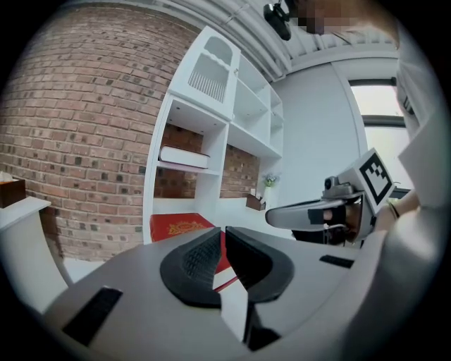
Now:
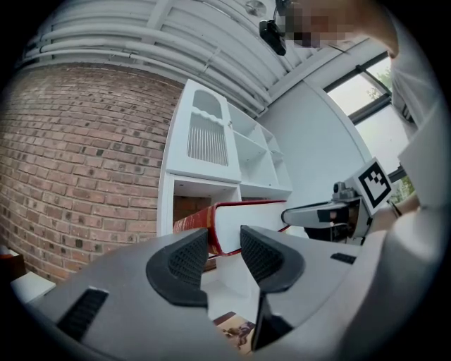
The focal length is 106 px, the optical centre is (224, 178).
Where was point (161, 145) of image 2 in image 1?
[167, 81]
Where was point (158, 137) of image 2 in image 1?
[165, 74]
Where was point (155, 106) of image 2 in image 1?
[168, 46]
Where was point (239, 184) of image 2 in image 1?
[229, 122]
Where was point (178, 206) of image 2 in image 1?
[173, 138]
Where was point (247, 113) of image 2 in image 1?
[263, 74]
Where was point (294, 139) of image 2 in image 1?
[300, 113]
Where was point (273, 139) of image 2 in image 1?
[280, 105]
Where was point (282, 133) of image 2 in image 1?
[291, 104]
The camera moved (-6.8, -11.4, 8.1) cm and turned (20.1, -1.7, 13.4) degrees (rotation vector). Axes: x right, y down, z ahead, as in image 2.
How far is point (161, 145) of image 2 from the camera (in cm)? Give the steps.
Same point in image 1: (167, 81)
Lens distortion: too large to triangulate
Depth by eye ≈ 59.9 cm
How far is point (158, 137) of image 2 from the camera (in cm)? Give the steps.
Same point in image 1: (165, 74)
Lens distortion: too large to triangulate
Depth by eye ≈ 60.1 cm
